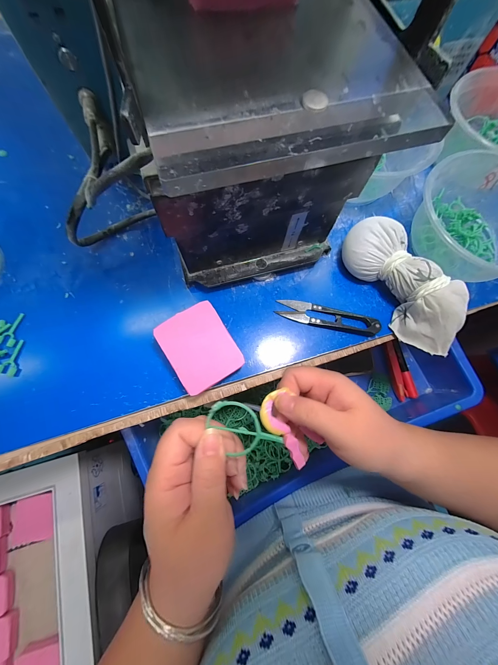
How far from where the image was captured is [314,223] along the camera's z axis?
21.9cm

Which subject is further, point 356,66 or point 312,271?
point 312,271

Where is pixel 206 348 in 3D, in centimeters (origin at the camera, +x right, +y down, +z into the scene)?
(-3.9, 1.5, 21.7)

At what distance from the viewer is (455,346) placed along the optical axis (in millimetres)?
309

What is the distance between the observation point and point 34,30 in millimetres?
171

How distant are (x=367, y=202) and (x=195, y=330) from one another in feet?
0.842

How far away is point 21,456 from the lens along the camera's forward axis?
0.205m

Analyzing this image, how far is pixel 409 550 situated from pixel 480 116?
0.481 m

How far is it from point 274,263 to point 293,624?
0.898ft

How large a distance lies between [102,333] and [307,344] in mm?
205

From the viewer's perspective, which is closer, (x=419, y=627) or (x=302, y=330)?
(x=419, y=627)

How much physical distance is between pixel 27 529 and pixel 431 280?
2.007ft

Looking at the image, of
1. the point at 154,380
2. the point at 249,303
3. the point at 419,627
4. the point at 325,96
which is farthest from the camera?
the point at 249,303

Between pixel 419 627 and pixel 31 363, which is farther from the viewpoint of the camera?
pixel 31 363

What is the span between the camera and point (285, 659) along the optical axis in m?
0.138

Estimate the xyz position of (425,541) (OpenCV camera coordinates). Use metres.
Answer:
(0.124, 0.147, 0.166)

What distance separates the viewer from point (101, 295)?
0.806ft

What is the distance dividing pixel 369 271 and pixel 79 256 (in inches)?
12.02

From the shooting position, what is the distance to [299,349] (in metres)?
0.238

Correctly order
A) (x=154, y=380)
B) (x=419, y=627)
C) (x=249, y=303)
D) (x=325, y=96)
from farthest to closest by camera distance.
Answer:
(x=249, y=303), (x=154, y=380), (x=419, y=627), (x=325, y=96)

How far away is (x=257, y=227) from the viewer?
0.658 feet

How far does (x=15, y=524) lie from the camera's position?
350 mm

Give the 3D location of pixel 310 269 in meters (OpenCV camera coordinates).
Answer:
(0.068, -0.070, 0.262)
